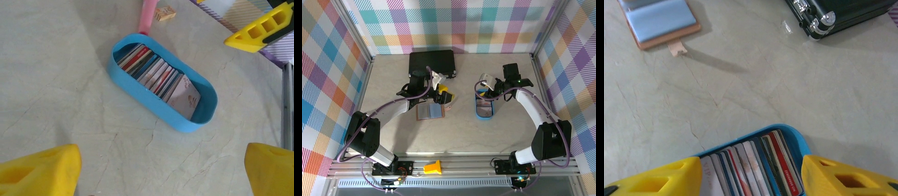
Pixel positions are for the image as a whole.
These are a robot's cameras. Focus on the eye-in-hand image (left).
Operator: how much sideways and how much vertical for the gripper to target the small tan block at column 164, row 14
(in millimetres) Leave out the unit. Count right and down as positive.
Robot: 10, 0
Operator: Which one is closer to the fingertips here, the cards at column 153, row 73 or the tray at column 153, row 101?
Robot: tray
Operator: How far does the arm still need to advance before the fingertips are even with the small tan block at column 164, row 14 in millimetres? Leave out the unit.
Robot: 438
